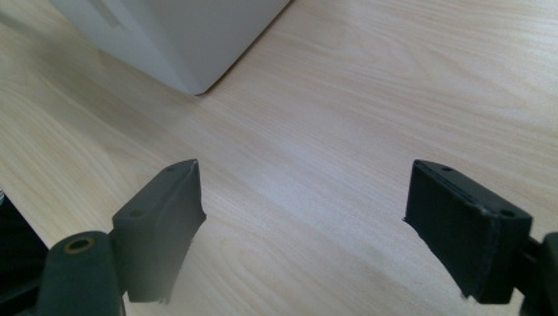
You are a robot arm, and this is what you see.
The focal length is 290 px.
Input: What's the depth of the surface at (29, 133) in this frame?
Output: 23.8 cm
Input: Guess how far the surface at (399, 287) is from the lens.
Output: 14.3 cm
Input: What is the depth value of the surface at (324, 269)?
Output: 15.3 cm
